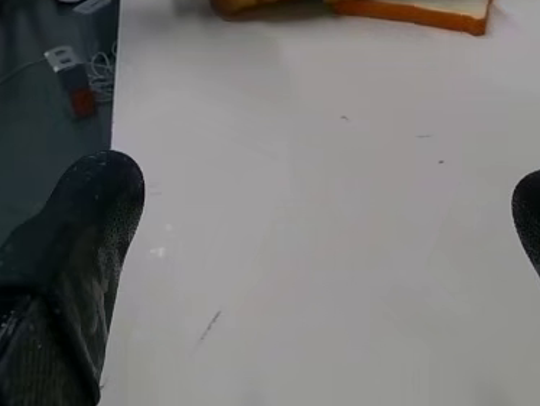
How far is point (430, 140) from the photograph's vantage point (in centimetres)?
29.4

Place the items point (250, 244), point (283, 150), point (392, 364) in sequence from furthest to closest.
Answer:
point (283, 150), point (250, 244), point (392, 364)

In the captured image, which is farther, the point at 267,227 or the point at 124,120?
the point at 124,120

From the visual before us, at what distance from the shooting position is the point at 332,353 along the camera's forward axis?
21.3 centimetres

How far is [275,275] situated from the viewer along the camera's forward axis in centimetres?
24.0

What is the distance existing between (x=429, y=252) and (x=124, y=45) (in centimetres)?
25.6

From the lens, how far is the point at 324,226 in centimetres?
25.7

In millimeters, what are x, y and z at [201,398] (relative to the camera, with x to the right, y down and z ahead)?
(-24, 68, 205)

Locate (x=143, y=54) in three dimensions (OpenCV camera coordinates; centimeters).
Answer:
(-8.5, -10.0, 37.7)

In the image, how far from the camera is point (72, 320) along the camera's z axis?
0.071m

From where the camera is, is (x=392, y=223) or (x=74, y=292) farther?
(x=392, y=223)

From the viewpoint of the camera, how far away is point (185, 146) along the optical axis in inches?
12.03

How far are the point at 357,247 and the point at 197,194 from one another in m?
0.082

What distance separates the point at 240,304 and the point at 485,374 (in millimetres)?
93

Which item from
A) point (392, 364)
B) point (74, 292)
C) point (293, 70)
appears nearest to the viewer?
point (74, 292)

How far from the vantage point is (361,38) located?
0.373 m

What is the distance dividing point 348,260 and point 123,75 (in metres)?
0.202

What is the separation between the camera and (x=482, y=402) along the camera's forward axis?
0.195 m

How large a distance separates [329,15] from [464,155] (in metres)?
0.168

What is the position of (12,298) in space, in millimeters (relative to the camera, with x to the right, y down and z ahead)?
(-29, 11, 65)

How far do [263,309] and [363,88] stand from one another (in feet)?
0.529

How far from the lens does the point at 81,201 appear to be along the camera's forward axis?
0.084 metres

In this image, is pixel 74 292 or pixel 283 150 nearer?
pixel 74 292
